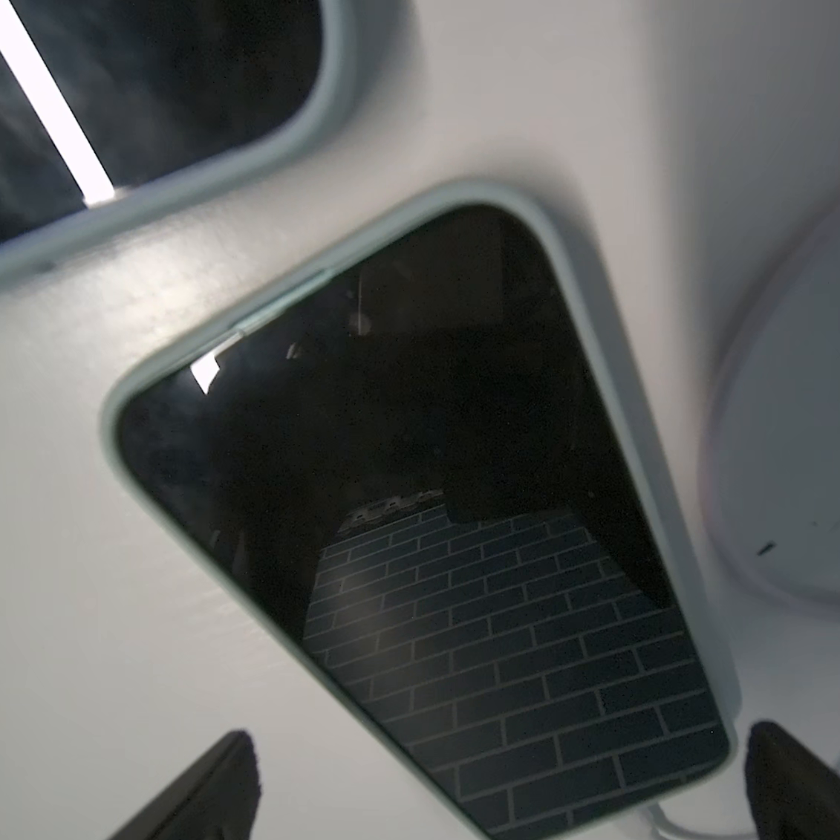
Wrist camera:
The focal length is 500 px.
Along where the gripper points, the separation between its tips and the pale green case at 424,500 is 22mm.
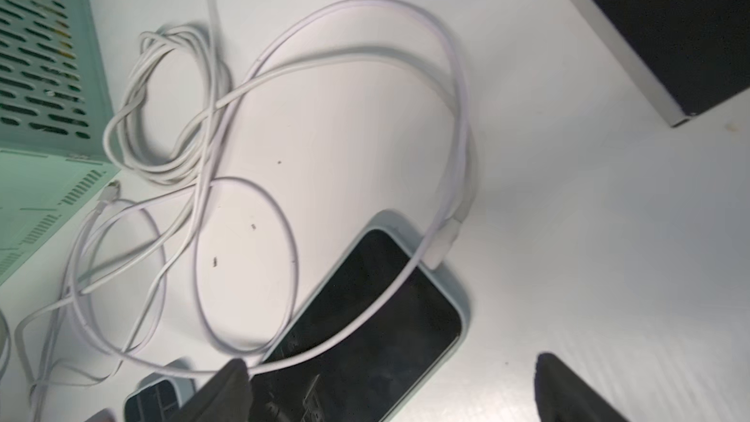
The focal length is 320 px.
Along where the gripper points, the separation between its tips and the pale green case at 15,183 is 176mm.
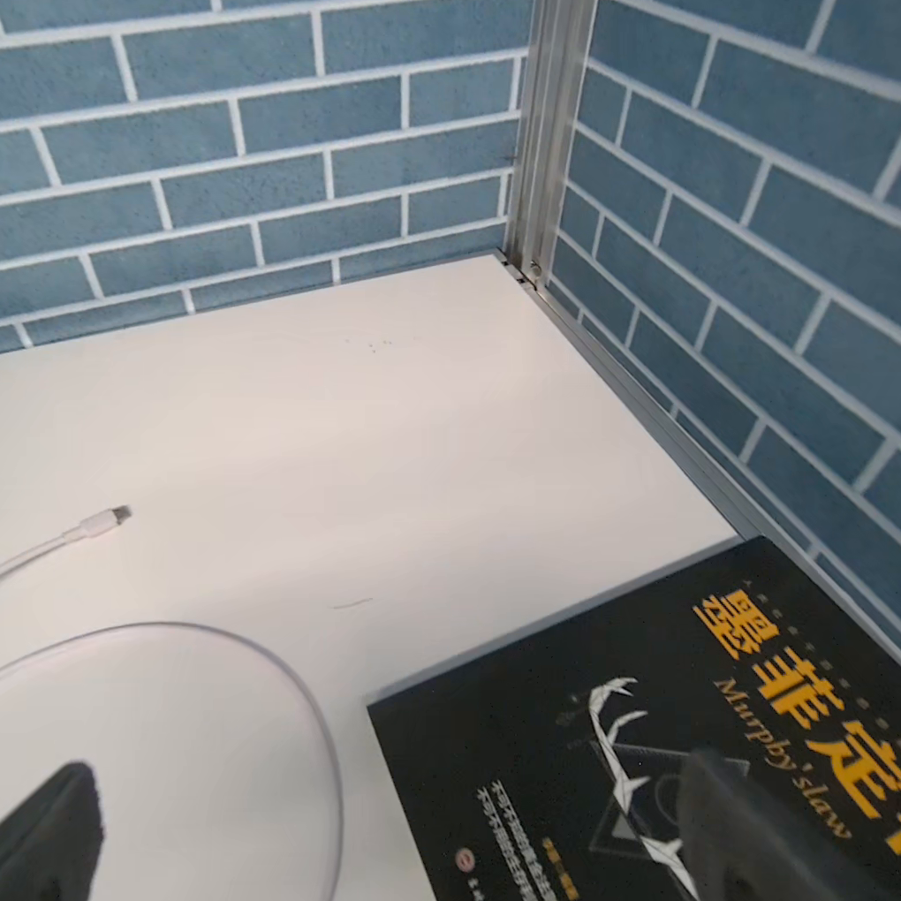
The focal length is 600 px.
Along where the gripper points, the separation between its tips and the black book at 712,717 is 107mm.
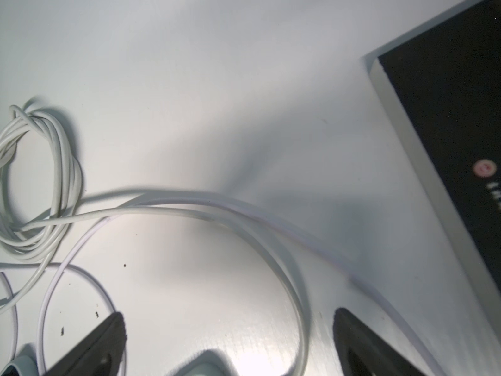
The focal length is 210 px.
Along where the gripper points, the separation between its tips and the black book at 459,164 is 26mm.
